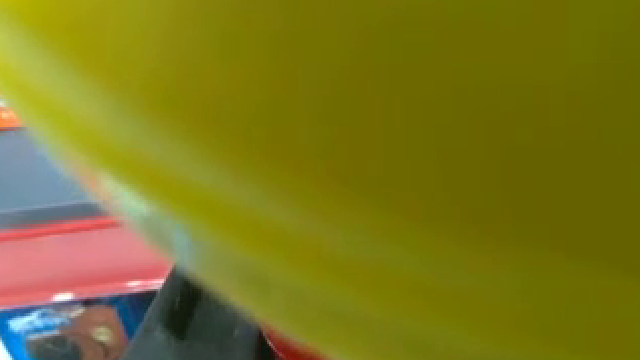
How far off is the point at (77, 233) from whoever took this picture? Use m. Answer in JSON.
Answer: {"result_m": 0.305}
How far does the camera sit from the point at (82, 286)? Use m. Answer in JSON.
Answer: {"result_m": 0.314}
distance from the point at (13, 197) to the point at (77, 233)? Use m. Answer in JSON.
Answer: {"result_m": 0.042}
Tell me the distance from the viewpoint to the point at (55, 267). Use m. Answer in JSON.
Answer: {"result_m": 0.310}
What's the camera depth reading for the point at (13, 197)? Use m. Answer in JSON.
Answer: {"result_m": 0.322}
